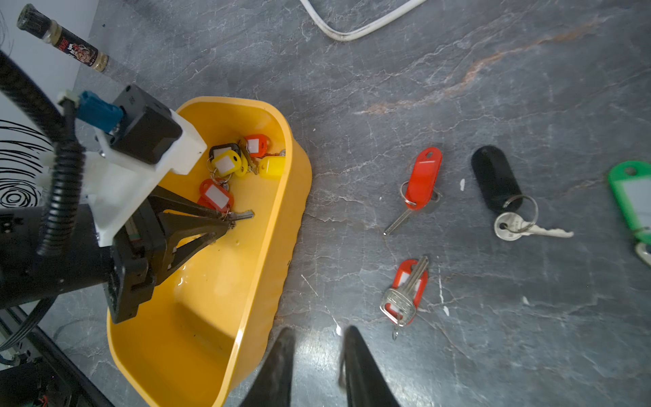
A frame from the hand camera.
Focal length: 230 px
Input: How far away does point [453, 151] sit from the point where this was shot?
Output: 18.3 cm.
Input: i need the depth for point [116, 290]
Output: 16.0 cm.
Input: Where along the depth axis is point [60, 324], counting from the camera?
Output: 37.4 cm.
Input: how far away is point [546, 338] from the camera in this shot
Output: 14.5 cm.
Input: What's the 3D distance point [512, 193] to point [222, 200]?
Output: 26.6 cm.
Input: Distance from point [438, 285] to point [60, 324]?
Output: 56.8 cm.
Input: Give me the difference in range between point [222, 200] and point [438, 285], the first being farther.
Output: 8.7 cm.
Input: Is point [512, 193] at less than 7 cm from the camera?
Output: No.
